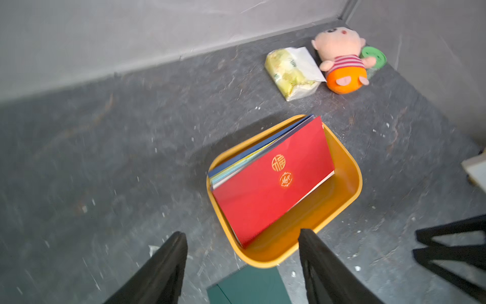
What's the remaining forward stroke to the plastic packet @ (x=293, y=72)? 373 mm
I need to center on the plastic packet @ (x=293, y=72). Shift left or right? right
